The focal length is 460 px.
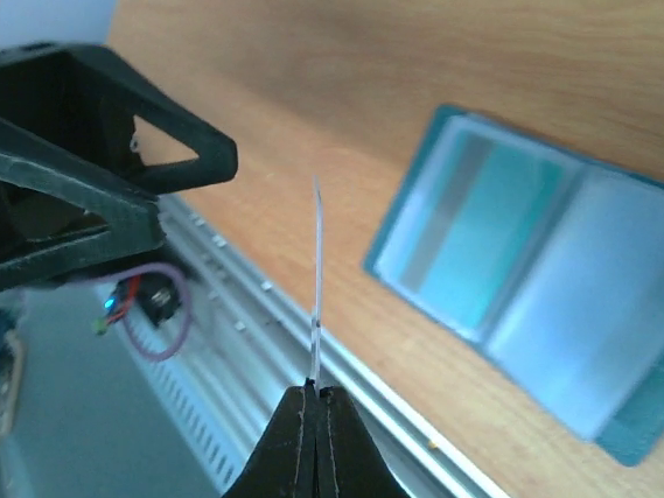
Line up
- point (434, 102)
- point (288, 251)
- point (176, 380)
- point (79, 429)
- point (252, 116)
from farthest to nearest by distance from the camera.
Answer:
1. point (79, 429)
2. point (176, 380)
3. point (252, 116)
4. point (288, 251)
5. point (434, 102)

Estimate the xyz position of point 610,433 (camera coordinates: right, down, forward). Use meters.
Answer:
(0.110, 0.073, 0.184)

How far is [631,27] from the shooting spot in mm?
197

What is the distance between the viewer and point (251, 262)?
0.352m

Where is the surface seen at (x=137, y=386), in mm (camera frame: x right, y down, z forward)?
(-194, 137, 448)

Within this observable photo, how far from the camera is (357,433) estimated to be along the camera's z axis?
2.79 inches

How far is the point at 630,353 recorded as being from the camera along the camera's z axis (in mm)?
169

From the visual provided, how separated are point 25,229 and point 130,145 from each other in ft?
0.185

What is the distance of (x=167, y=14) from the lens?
45.9 cm

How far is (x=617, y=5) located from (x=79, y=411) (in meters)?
0.618

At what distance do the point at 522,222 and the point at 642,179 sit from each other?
48 millimetres

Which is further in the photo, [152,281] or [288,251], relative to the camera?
[152,281]

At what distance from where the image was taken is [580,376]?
0.181 metres

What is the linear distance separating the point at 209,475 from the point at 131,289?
7.17 inches

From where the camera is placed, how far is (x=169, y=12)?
0.457 metres

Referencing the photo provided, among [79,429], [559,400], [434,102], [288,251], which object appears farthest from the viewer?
[79,429]

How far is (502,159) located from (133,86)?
16.4 cm

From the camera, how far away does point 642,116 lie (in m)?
0.193

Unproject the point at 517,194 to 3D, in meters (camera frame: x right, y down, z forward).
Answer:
(0.084, -0.025, 0.212)

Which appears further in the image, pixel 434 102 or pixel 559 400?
pixel 434 102

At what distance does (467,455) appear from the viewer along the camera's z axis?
233 mm

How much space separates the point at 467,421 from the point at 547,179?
4.90 inches

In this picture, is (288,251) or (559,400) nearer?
(559,400)
